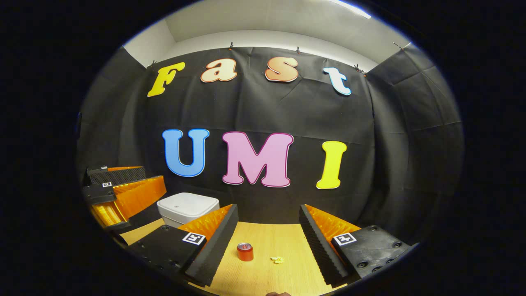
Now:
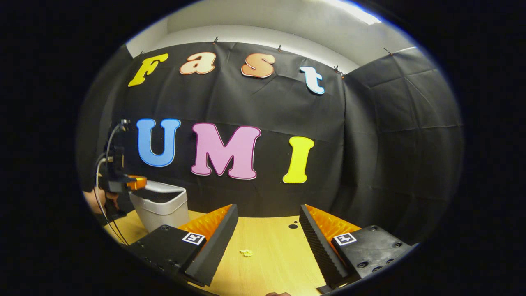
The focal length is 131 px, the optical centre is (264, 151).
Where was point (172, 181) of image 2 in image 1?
[203, 191]
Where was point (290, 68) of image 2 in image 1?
[314, 70]
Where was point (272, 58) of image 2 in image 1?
[294, 61]
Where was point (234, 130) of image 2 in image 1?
[266, 137]
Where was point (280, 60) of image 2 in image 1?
[302, 62]
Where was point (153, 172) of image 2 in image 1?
[183, 183]
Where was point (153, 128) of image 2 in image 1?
[181, 139]
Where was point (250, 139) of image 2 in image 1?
[283, 147]
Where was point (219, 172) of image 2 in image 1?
[252, 181]
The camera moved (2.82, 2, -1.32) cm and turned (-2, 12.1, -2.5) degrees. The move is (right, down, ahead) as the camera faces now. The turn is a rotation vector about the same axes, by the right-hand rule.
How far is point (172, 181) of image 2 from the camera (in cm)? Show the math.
In image 1: (203, 191)
Lens distortion: too large to triangulate
Depth ≈ 58.9 cm
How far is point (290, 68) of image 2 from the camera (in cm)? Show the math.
In image 1: (314, 70)
Lens distortion: too large to triangulate
Depth ≈ 71.4 cm
